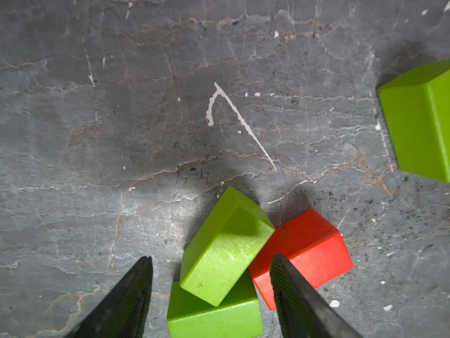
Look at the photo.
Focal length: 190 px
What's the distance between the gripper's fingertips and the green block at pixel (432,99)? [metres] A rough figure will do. Approximately 0.14 m.
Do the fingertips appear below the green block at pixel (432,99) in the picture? Yes.
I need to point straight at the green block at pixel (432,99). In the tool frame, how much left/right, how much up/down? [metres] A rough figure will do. Right by 0.12 m, up by 0.07 m.
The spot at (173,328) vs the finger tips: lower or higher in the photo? Lower.
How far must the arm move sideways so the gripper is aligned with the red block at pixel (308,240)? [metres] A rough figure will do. Right by 0.06 m.
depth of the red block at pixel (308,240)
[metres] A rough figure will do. Approximately 0.12 m.
